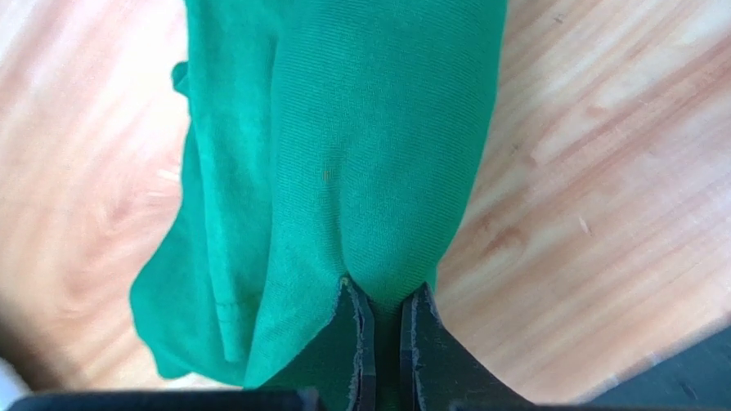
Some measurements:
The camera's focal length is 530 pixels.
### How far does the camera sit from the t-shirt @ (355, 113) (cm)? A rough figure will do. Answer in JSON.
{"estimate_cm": 13}

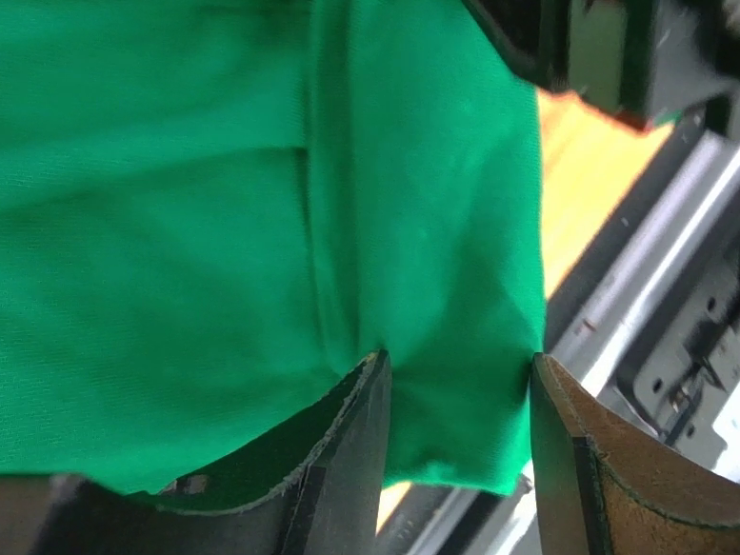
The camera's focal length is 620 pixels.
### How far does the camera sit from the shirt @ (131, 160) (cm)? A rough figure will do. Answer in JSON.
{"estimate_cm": 13}

